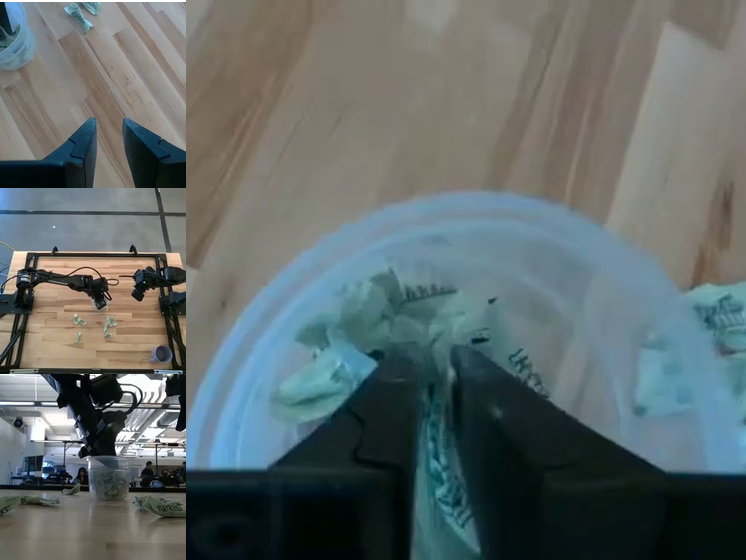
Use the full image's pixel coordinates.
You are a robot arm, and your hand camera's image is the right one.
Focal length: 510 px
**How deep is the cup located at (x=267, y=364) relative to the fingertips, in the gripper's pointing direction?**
1.8 inches.

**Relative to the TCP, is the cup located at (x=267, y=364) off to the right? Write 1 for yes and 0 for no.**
0

